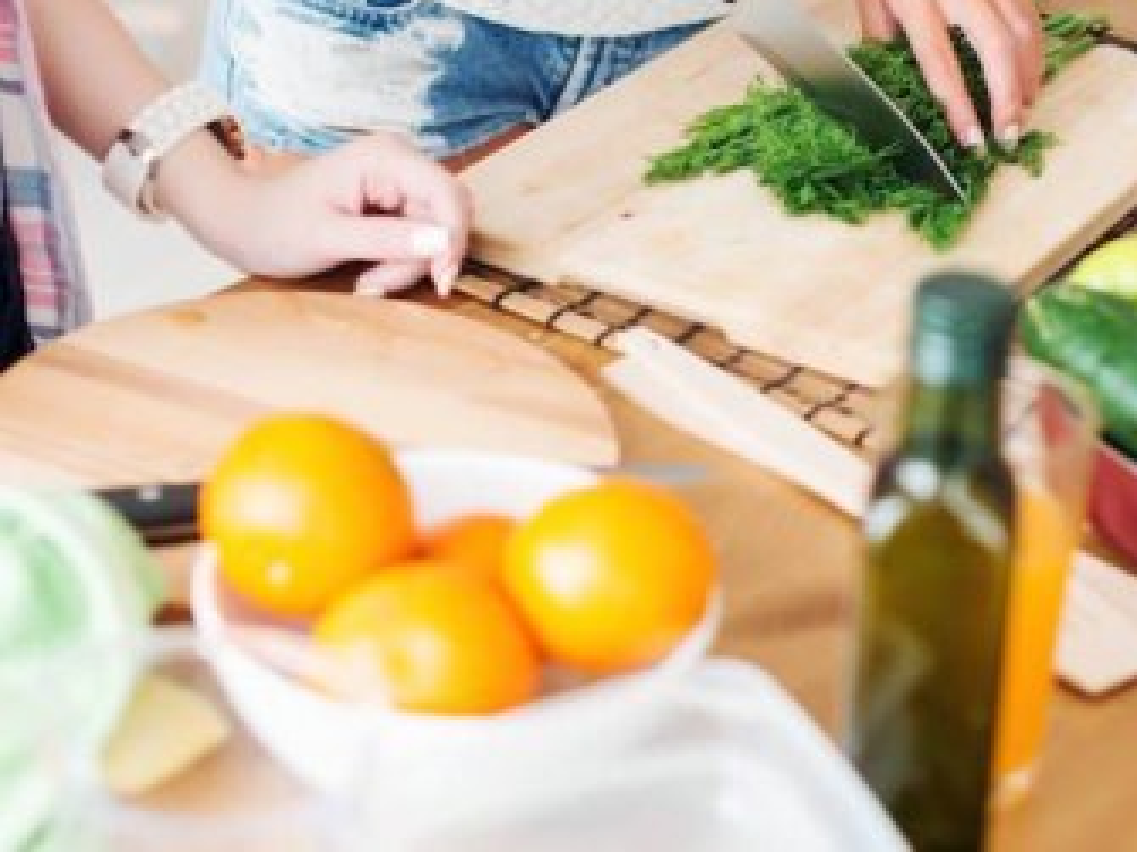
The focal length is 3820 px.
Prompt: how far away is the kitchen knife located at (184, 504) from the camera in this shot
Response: approx. 1.35 m

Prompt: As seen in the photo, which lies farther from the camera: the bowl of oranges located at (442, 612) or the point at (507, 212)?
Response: the point at (507, 212)

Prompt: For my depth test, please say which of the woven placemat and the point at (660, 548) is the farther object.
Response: the woven placemat

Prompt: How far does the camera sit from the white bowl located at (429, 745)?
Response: approx. 1.15 m

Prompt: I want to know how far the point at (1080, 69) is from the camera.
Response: approx. 1.80 m

